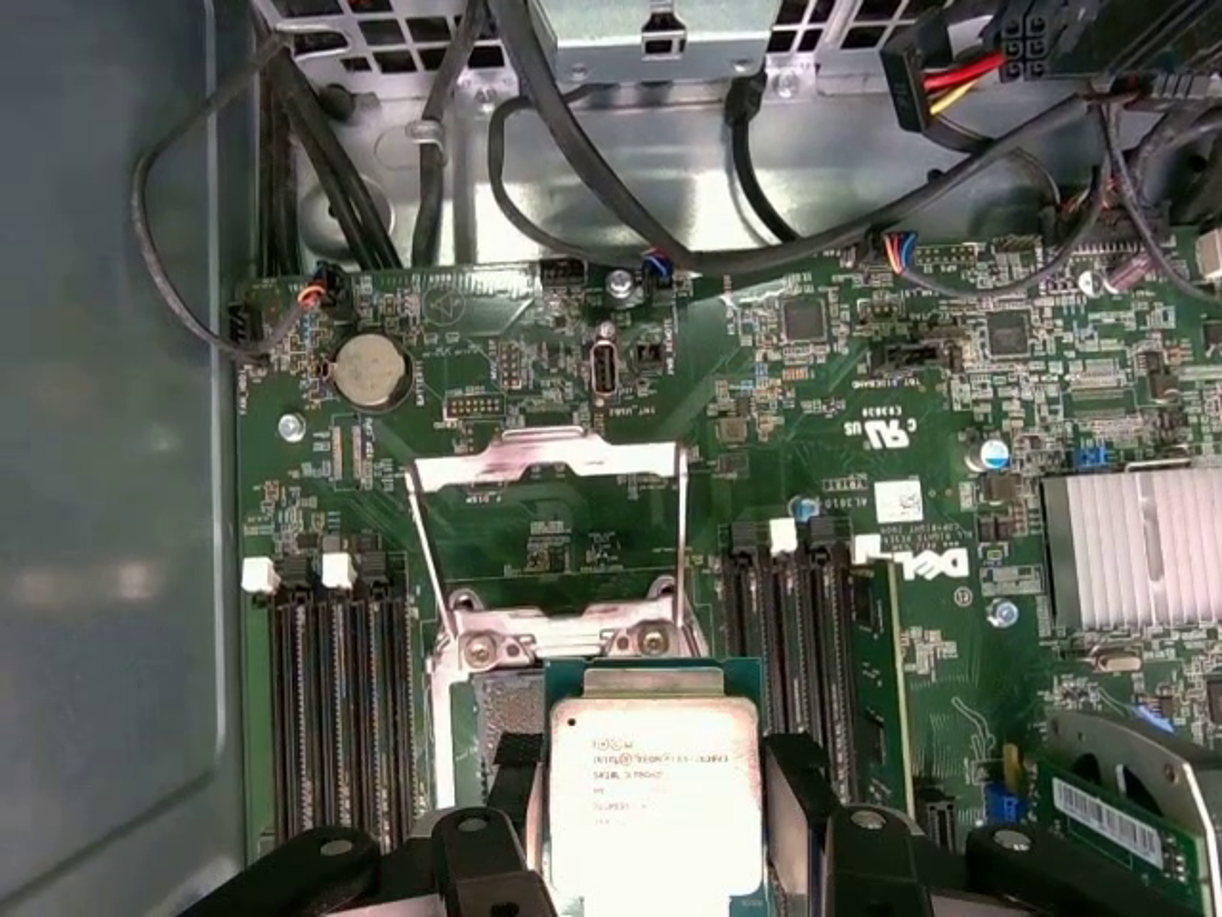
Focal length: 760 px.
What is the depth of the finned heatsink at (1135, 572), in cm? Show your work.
Actual span ≈ 4.1 cm
Edges: (1131, 473), (1138, 627)
Apparent span = √((1138 − 1131)² + (627 − 473)²) = 154 px
Distance = focal length × actual span / apparent span = 760 × 4.1 / 154 = 20.2 cm
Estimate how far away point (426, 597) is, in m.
0.207
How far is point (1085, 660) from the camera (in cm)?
20.6
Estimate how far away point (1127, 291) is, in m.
0.215
